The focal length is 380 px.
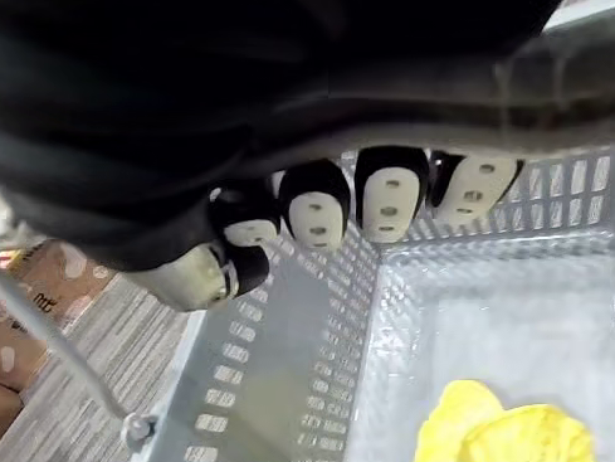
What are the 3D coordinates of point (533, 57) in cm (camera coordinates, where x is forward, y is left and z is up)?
(5.3, -3.1, 2.4)

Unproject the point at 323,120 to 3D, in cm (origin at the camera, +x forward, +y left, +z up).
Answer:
(6.6, -0.3, 1.9)

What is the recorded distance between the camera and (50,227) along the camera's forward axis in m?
0.07

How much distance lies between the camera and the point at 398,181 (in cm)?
8.8

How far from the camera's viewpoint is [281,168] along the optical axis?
0.08 meters

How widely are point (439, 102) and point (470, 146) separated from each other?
0.01 meters

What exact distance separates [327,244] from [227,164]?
4.8 centimetres

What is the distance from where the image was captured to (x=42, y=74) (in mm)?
49

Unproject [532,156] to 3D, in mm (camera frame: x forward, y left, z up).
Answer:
(65, -38, 13)

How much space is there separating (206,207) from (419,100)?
4.8 cm

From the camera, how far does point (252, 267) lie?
0.363ft

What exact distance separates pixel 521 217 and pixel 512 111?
29.8cm

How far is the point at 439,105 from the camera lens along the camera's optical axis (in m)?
0.06

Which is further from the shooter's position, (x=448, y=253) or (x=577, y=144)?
(x=448, y=253)

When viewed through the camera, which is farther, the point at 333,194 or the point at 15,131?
the point at 333,194

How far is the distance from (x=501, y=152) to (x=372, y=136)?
0.02 metres

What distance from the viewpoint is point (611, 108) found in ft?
0.17

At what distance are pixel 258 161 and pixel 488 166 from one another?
51 millimetres

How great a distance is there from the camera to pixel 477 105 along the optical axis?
58mm

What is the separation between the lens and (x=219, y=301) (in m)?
0.11

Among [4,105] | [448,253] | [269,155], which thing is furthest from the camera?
[448,253]

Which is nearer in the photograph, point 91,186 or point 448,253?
point 91,186

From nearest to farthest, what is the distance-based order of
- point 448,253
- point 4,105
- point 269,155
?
point 4,105 → point 269,155 → point 448,253
